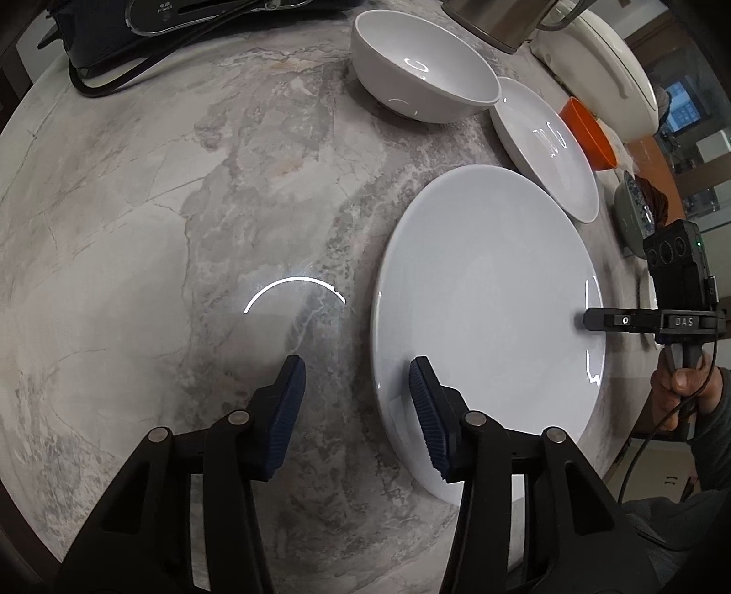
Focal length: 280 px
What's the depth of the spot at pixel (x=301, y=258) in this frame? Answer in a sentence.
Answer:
I'd say 13cm.
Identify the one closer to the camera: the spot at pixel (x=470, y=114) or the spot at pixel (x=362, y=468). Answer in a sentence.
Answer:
That would be the spot at pixel (x=362, y=468).
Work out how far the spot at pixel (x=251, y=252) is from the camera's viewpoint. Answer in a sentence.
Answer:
Its depth is about 12cm.
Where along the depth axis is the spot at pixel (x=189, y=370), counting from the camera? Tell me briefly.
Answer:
11cm.
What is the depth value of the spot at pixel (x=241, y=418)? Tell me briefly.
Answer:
About 7cm.
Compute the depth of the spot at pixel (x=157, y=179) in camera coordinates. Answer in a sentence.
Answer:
I'd say 11cm.
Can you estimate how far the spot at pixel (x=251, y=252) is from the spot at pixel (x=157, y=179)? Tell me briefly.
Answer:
About 7cm.
